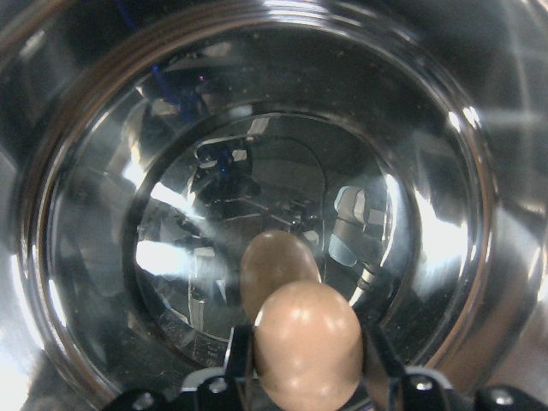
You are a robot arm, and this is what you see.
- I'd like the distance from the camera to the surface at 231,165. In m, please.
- 0.172 meters
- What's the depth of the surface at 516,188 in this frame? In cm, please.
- 19.6 centimeters
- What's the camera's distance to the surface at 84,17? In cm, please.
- 14.8 centimeters
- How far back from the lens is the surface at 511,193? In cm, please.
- 19.8 centimeters
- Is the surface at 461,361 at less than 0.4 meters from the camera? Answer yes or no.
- yes
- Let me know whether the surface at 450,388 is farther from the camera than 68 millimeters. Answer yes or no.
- yes
